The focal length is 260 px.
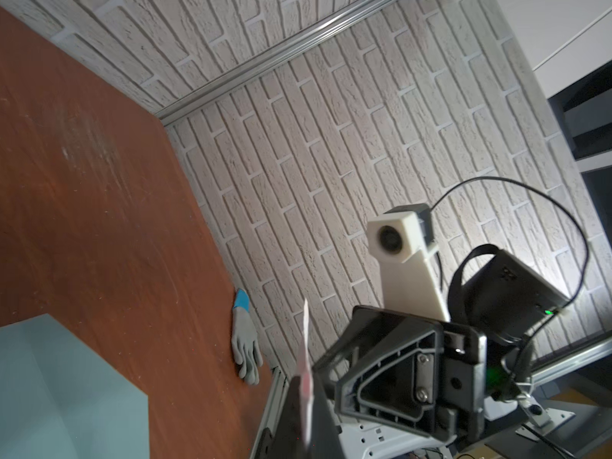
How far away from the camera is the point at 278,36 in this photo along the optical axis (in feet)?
2.273

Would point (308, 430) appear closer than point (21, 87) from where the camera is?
Yes

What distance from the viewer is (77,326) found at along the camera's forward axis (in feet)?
0.852

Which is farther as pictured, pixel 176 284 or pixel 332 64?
pixel 332 64

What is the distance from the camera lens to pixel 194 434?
0.340m

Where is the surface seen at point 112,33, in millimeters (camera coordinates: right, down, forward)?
(-359, -340, 493)

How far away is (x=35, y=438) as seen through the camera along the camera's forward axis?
19.2cm

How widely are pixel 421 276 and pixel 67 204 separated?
39.8cm

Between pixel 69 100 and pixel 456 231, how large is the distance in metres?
0.842

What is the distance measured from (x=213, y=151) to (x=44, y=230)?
1.688 feet

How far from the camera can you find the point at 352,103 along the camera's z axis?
2.362 feet

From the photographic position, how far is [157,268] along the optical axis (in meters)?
0.420

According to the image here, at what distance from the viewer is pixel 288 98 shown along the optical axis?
733 mm

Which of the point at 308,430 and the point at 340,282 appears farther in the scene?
the point at 340,282

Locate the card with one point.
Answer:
(303, 351)

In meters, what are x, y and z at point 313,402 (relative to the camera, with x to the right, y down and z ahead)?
(0.002, 0.049, 0.076)

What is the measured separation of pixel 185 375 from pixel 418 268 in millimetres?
362

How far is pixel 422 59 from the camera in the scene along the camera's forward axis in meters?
0.710
